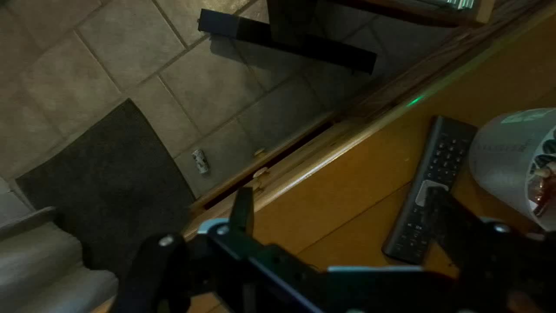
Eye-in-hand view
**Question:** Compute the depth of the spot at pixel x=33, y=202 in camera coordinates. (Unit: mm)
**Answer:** 1304 mm.

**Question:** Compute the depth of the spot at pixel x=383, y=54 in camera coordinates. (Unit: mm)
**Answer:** 1161 mm.

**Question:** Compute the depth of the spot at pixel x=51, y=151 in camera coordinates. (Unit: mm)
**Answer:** 1277 mm.

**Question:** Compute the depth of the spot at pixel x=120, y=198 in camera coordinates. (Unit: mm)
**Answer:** 1290 mm.

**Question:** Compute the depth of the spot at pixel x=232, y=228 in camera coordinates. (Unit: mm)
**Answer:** 115 mm.

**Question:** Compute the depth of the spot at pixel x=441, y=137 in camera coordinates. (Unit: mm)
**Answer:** 391 mm.

